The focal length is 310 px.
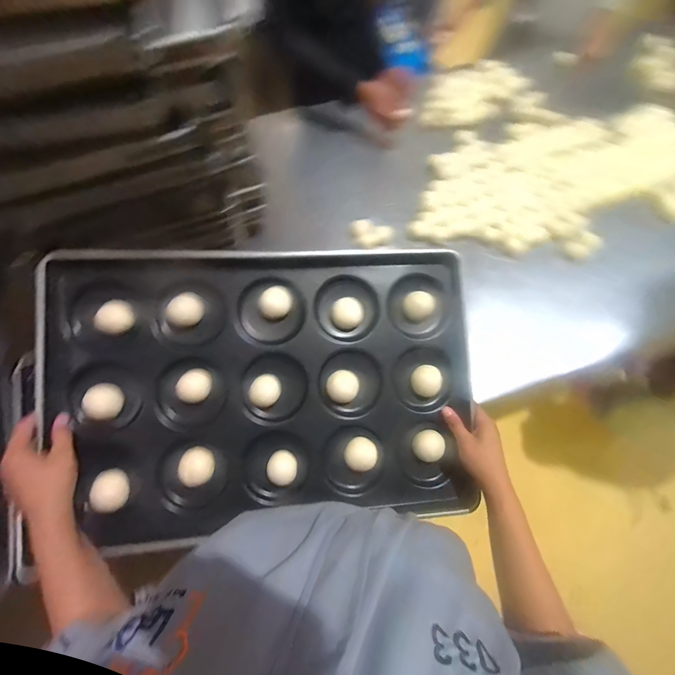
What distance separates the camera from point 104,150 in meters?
0.441

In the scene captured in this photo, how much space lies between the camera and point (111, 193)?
20.49 inches

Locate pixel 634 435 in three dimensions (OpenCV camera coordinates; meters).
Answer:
(1.184, 0.391, 1.244)

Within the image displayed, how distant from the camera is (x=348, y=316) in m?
0.481

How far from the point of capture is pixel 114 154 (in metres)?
0.448

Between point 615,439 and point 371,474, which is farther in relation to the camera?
point 615,439

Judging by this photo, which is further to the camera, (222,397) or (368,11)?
(368,11)

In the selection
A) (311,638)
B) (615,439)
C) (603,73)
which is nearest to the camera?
(311,638)

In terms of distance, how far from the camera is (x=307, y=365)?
1.542 ft

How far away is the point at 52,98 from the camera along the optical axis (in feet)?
1.220

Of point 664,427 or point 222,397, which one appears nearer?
point 222,397

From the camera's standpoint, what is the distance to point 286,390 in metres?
0.468

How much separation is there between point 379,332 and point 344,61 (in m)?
0.883

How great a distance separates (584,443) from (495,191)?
1.230m

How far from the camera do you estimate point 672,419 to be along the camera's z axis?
114.0 centimetres

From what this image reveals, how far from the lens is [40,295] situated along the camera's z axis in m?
0.410

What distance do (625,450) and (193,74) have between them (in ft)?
5.887

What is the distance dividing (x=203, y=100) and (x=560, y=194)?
0.822m

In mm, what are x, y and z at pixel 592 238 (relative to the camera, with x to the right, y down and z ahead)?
(628, -245, 770)

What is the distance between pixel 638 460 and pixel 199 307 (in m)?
1.724

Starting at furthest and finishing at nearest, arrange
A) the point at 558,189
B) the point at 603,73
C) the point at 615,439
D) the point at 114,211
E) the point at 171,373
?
1. the point at 615,439
2. the point at 603,73
3. the point at 558,189
4. the point at 114,211
5. the point at 171,373

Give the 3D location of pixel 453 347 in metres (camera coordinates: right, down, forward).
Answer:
(0.178, 0.015, 0.478)

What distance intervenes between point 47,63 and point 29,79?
2.7 cm
